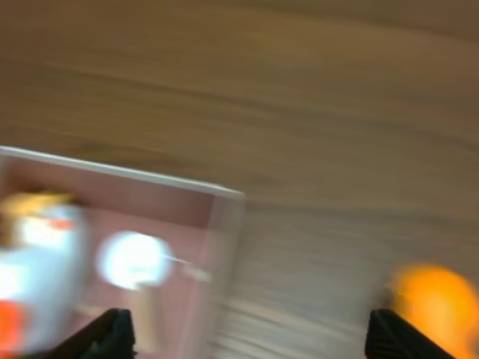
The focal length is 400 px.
1. Ignoring left-right and up-down, how far ahead of the fingers along the gripper's pointing direction is the orange toy at pixel (440, 304) in millimetres? Number only.
147
2. Is the box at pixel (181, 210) positioned less than 520 millimeters from the arm's fingertips? (Y/N)
Y
3. quick check: the orange toy at pixel (440, 304) left or right of the tool tip
right
4. The plush duck at pixel (1, 306) is on the left or the right of the end effector?
left
